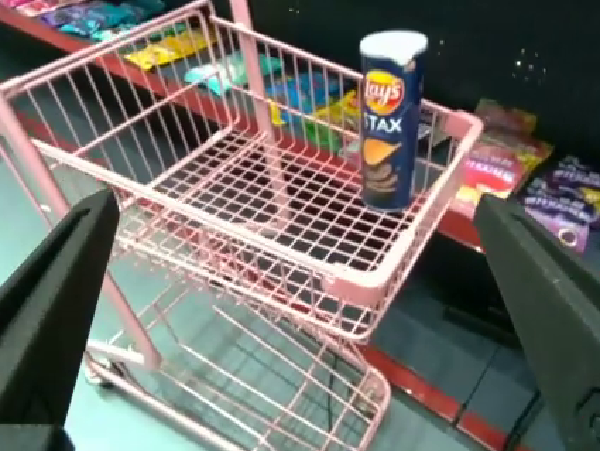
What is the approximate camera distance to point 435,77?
3.172ft

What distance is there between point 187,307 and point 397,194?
2.545ft

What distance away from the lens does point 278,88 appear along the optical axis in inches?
39.69

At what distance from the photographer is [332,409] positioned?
1.009 metres

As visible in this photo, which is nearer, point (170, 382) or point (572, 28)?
point (572, 28)

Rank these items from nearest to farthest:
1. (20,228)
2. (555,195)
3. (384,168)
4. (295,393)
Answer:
(384,168), (555,195), (295,393), (20,228)

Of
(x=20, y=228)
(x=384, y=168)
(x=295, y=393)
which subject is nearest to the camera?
(x=384, y=168)

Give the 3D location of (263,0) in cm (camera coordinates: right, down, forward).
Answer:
(-9.0, -55.2, 112.0)

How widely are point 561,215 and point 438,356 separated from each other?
1.404ft

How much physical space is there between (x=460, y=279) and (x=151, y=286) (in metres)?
0.798

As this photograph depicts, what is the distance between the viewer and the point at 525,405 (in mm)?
945

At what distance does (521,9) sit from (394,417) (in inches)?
32.94

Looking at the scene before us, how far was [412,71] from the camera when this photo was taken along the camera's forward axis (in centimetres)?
48.8

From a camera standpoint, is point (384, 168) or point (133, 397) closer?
point (384, 168)

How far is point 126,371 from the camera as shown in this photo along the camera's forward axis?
1.050m

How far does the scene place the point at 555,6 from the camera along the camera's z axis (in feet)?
2.546

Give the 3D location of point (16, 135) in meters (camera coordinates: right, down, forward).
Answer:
(-0.294, -0.094, 0.451)

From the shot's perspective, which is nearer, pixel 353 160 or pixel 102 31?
pixel 353 160

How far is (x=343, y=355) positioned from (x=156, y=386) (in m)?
0.450

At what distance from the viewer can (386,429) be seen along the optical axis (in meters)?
0.997

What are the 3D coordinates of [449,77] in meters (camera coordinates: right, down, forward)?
(0.303, -0.300, 0.950)

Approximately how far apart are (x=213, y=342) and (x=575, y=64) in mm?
941

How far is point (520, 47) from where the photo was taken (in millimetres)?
845
